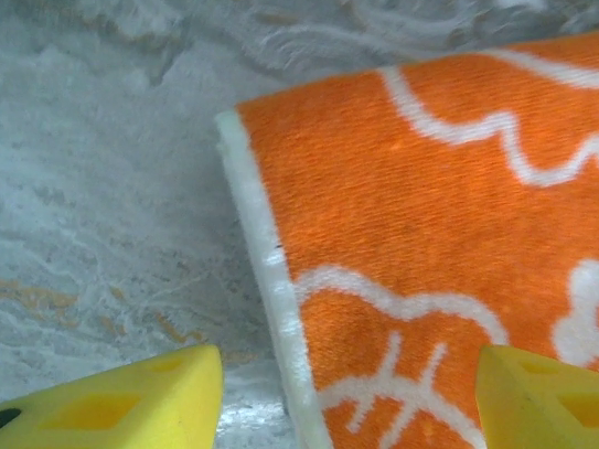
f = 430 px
1. What vertical correction in the tool frame aligns the tool tip with the towel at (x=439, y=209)?
Just 0.6 inches up.
2. How far does the TCP still need to travel forward to reach the level of the towel?
Around 2.0 inches to go.
3. Does the towel appear on the left or right relative to the tool tip?
Easy: right.
